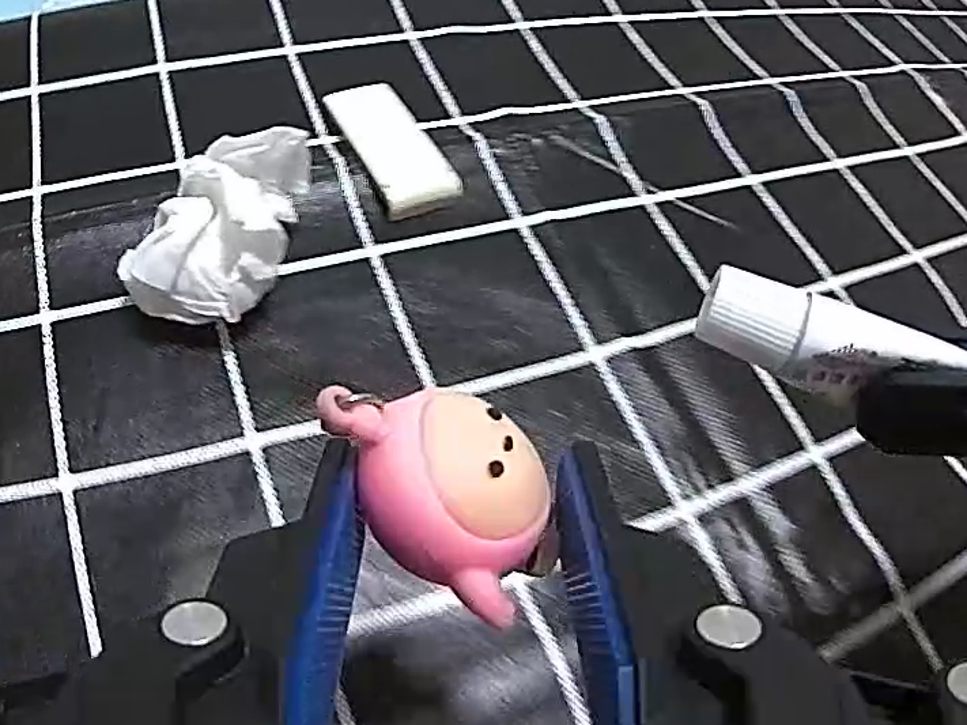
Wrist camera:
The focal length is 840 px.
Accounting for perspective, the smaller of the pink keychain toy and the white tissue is the pink keychain toy.
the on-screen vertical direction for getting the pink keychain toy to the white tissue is up
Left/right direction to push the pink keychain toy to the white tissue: left.
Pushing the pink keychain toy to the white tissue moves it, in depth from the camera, farther
